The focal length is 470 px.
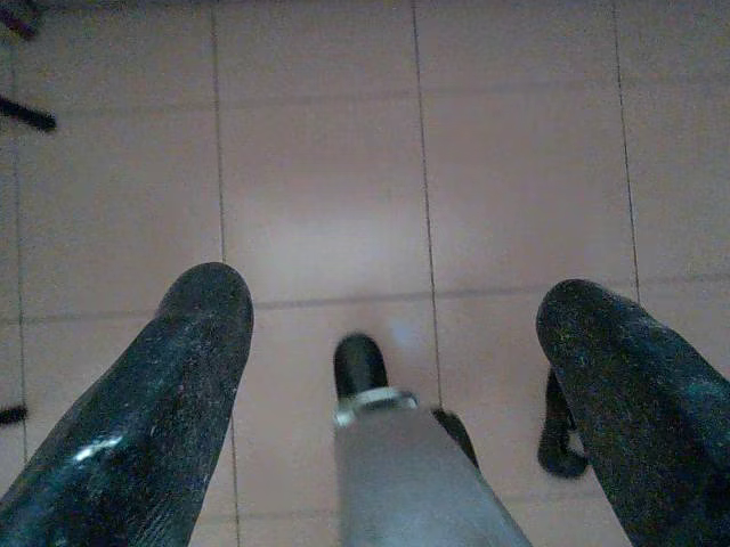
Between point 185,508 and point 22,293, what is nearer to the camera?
point 185,508

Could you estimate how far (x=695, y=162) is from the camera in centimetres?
66.0

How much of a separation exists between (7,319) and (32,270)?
0.255ft

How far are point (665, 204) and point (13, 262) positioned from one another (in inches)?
37.18

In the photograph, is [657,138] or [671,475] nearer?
[671,475]

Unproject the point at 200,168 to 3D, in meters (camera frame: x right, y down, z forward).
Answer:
(-0.245, -0.150, 0.664)

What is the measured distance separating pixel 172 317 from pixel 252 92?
26.01 inches

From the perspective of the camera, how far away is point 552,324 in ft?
0.321

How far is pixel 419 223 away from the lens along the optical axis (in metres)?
0.660

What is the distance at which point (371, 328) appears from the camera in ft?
2.151

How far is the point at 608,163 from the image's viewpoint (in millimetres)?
664

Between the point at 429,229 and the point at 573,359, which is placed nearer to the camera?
the point at 573,359

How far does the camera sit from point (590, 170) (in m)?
0.664

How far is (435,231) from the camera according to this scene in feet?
2.165

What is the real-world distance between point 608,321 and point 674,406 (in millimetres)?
22

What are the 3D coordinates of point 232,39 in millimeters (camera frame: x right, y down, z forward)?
(-200, -338, 665)

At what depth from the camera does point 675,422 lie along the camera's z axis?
2.39 inches

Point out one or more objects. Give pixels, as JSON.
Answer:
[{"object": "pink tiled floor", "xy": [341, 170]}]
